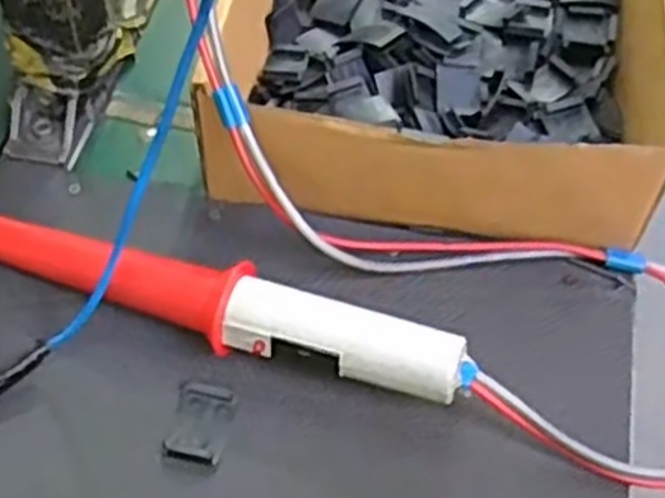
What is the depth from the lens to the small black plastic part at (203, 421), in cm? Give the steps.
Edges: (210, 383), (186, 469)
Actual span parallel to the image plane ≈ 3.9 cm
Span in pixels = √((210 - 186)² + (469 - 383)²) = 89 px
Focal length ≈ 960 px
Distance = focal length · actual span / span in pixels = 960 · 3.9 / 89 = 42.1 cm
